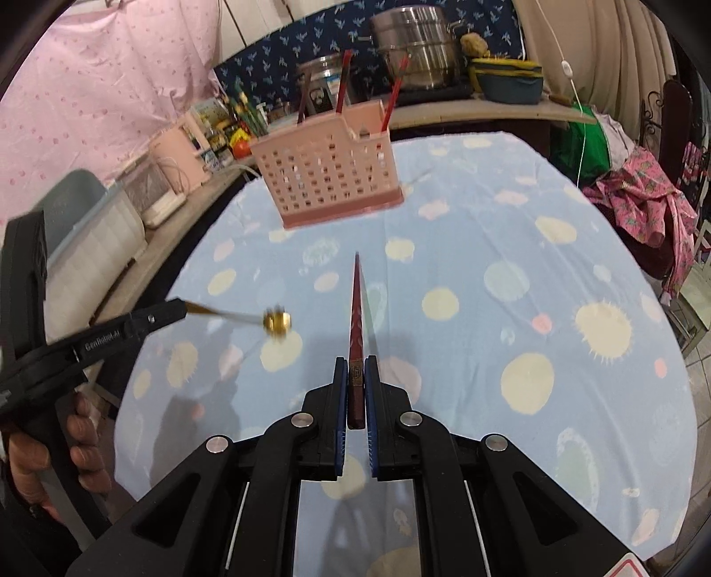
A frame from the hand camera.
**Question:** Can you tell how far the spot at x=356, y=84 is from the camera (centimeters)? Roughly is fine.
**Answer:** 82 cm

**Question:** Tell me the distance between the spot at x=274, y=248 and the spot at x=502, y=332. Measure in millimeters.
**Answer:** 310 mm

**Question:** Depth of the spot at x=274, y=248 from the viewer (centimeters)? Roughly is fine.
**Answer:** 38 cm

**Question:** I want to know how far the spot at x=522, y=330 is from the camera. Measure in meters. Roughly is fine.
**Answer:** 0.20 m

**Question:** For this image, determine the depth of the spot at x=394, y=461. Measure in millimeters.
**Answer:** 61 mm

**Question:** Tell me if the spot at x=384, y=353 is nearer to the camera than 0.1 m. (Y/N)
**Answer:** N

